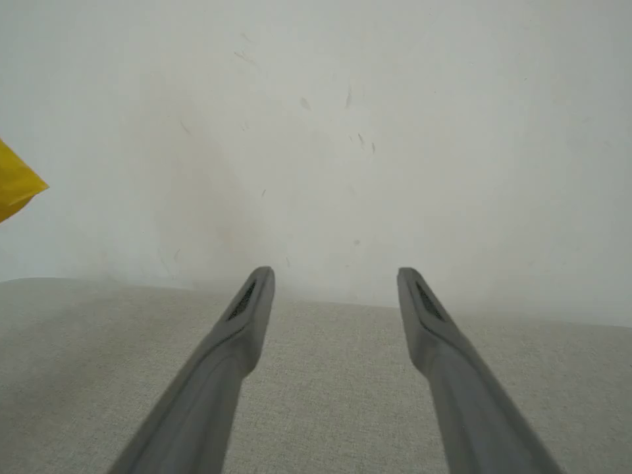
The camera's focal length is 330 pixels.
[INFO] the spot at x=45, y=394 distance from viewpoint (centimetres): 31.1
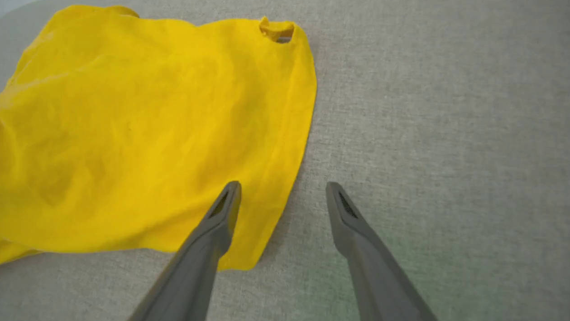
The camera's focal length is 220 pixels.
[INFO] the spot at x=119, y=306 distance from viewpoint (centimetres): 12.3
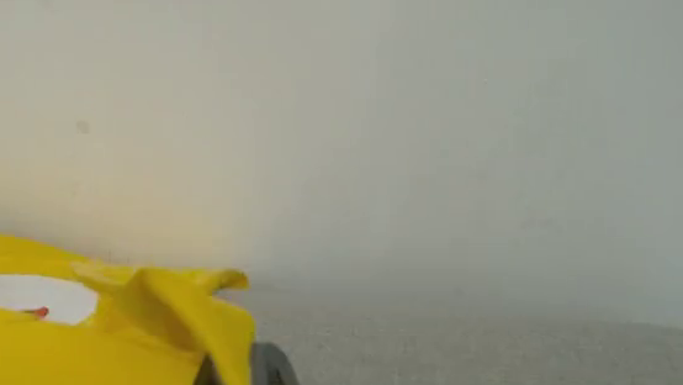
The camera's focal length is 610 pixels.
[INFO] the spot at x=21, y=168 distance from viewpoint (centimetres): 42.8
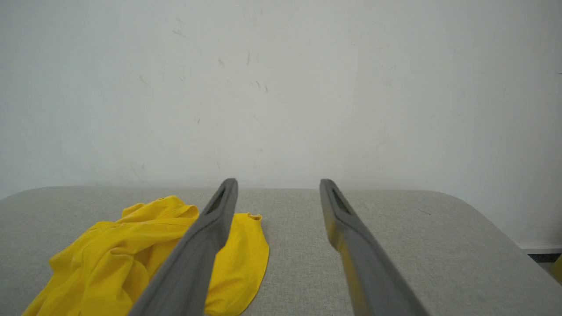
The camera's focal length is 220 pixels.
[INFO] the spot at x=473, y=59 distance from viewpoint (centimetres): 44.5
